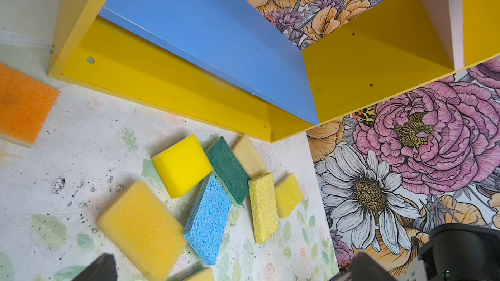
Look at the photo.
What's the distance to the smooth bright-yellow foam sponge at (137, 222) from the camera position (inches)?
12.2 inches.
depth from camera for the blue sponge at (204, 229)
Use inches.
14.8 inches.
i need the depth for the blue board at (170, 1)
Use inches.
12.0 inches.
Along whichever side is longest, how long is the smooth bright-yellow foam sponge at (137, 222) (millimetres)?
112 millimetres.
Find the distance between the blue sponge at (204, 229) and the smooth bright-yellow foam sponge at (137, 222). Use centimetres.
10.7 centimetres.
